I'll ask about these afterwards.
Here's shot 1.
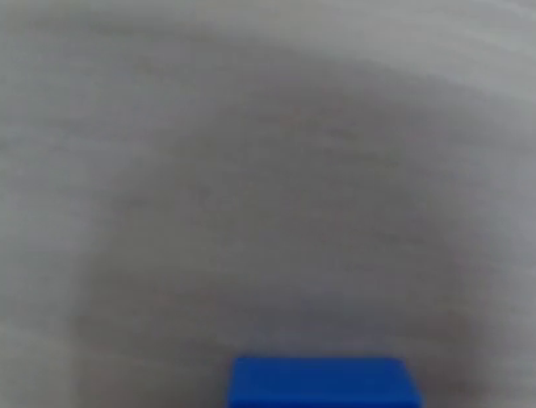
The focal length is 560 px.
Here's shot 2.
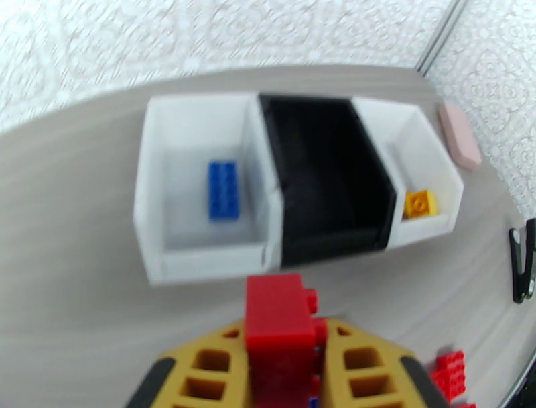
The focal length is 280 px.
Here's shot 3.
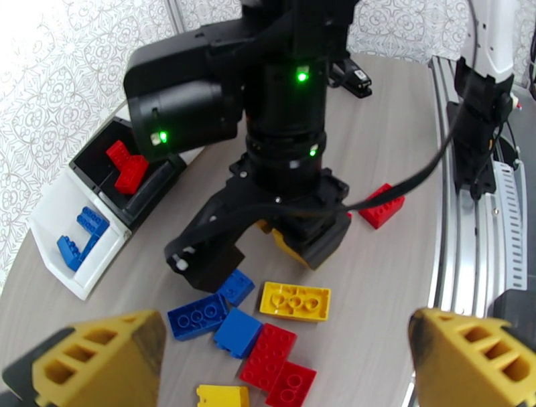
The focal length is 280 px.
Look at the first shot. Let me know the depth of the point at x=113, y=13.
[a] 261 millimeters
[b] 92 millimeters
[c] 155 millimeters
b
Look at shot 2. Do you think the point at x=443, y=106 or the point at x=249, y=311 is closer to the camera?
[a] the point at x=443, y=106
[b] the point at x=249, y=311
b
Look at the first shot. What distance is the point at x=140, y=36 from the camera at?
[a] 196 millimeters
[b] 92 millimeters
b
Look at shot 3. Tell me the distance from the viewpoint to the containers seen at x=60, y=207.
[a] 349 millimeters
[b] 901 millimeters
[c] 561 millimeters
a
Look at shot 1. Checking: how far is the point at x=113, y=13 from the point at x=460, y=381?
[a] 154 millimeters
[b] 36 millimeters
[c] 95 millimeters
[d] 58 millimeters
c
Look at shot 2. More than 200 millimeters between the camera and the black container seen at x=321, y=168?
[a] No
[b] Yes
b
